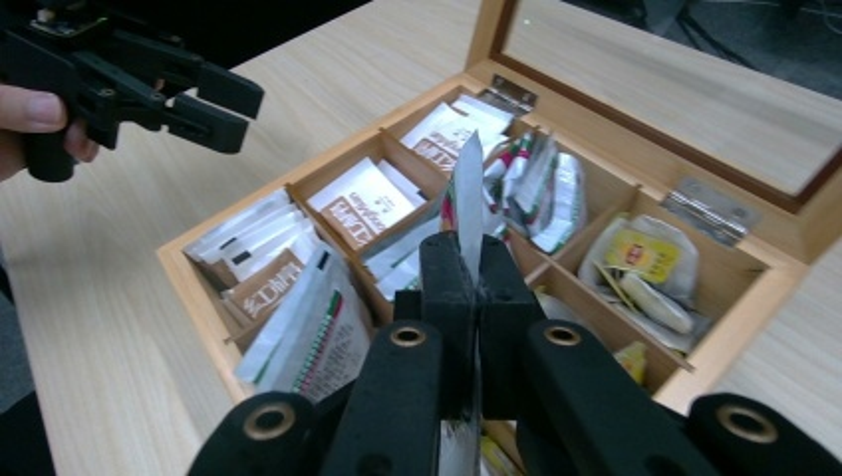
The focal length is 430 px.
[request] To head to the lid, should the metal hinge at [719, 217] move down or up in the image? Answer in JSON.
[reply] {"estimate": "up"}
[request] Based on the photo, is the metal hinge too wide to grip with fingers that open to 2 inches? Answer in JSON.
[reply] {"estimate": false}
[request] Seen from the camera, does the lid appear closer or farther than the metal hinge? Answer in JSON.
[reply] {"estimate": "farther"}
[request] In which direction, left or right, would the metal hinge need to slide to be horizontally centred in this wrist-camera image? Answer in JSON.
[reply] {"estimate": "left"}
